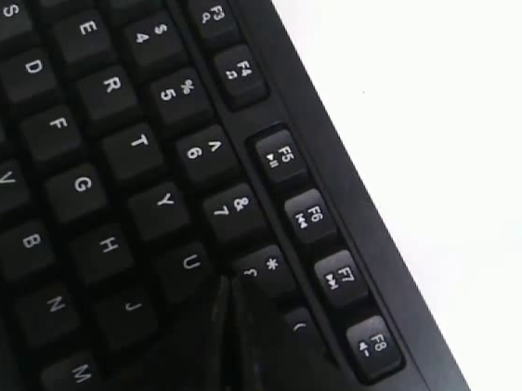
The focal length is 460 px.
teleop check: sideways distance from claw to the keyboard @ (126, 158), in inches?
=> Left 1.1 inches.
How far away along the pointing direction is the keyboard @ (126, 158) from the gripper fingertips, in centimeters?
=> 2.6 centimeters.
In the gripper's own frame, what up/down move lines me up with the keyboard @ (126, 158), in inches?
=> Up 1.6 inches.
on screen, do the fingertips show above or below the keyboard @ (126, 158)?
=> Below.
